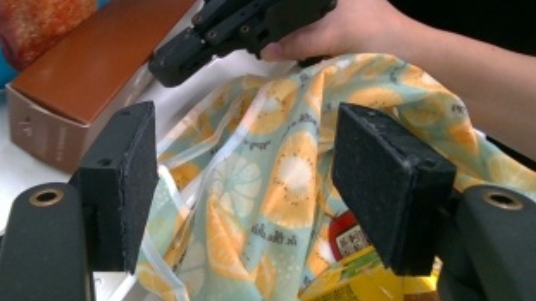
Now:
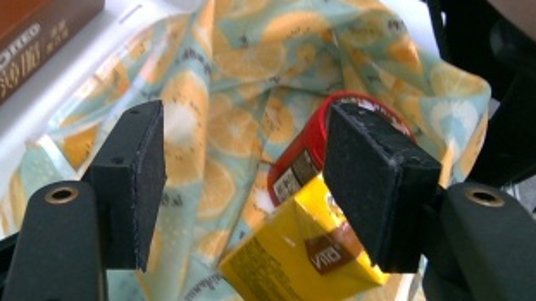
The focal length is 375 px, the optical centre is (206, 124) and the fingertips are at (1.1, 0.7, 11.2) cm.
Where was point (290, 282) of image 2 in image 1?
out of view
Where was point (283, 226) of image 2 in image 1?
[384, 278]
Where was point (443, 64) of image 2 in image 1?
[503, 154]
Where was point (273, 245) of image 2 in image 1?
[367, 294]
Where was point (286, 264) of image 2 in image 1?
out of view
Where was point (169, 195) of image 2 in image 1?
[284, 234]
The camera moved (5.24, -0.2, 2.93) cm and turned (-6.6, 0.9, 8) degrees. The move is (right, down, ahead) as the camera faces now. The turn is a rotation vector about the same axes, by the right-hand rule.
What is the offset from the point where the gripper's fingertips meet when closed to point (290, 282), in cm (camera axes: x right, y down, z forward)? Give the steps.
In image 1: out of view, so can't triangulate
Estimated depth ≈ 15.5 cm
Right of the camera = (x - centre x) * depth / focal length = (290 - 206) * 15.5 / 375 = 3.5 cm
Down from the camera = (y - centre y) * depth / focal length = (282 - 124) * 15.5 / 375 = 6.5 cm
From the fingertips = (right, down, depth) - fingertips = (3.5, 6.5, 15.5) - (1.1, 0.7, 11.2) = (2.4, 5.8, 4.3) cm
Is that point where the fingertips would close? no
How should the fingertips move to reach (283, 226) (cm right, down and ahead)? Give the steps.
In image 1: (384, 278)
Lens distortion: small
Corrected for the turn = (384, 278) rotated by (6.6, -0.9, -8) degrees = (387, 204)
Parallax in x = 387 - 283 = 104 px
Pixels from centre = 387 - 206 = 181 px
Depth = (focal length * move right - pixels from centre * move ahead) / parallax = (375 * 5.24 - 181 * 2.93) / 104 = (1965 - 530.33) / 104 = 1434.67 / 104 = 13.8 cm
Right of the camera = (x - centre x) * depth / focal length = (283 - 206) * 13.8 / 375 = 2.8 cm
Down from the camera = (y - centre y) * depth / focal length = (226 - 124) * 13.8 / 375 = 3.8 cm
From the fingertips = (right, down, depth) - fingertips = (2.8, 3.8, 13.8) - (1.1, 0.7, 11.2) = (1.7, 3.1, 2.6) cm
Is that point where the fingertips would close? no
